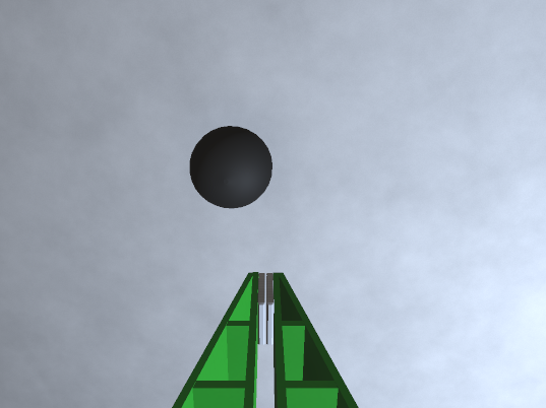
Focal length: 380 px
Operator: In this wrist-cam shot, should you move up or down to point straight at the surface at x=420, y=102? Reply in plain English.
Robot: The gripper, to aim squarely at the surface at x=420, y=102, must move in the image up.
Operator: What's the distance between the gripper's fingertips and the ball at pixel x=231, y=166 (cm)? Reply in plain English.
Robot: Right now, the ball at pixel x=231, y=166 is 16.4 centimetres from the gripper tips.
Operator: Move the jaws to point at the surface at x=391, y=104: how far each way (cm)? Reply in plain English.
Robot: The lateral and vertical move bringing the gripper in line with the surface at x=391, y=104 is 10.6 centimetres right and 2.4 centimetres up.
